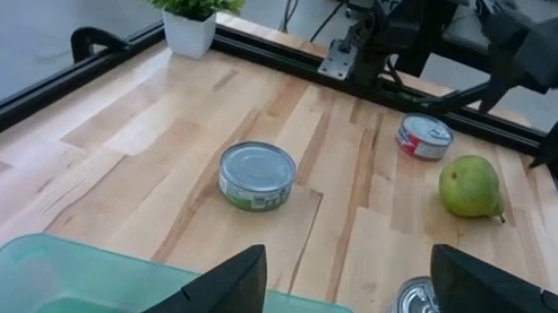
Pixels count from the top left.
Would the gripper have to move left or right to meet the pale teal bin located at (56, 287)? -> Left.
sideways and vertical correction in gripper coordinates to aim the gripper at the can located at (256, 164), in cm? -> Left: 8 cm and down: 5 cm.
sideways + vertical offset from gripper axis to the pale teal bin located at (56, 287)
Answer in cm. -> Left: 22 cm and down: 11 cm.
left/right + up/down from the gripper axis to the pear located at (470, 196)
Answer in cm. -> Right: 18 cm and down: 10 cm.
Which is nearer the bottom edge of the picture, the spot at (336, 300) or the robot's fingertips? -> The spot at (336, 300).
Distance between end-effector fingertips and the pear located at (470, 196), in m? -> Approx. 0.39 m.
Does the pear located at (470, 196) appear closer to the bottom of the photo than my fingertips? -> No.
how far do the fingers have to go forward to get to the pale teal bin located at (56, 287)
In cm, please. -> Approx. 14 cm.
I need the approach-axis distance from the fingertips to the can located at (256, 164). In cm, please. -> Approx. 30 cm.
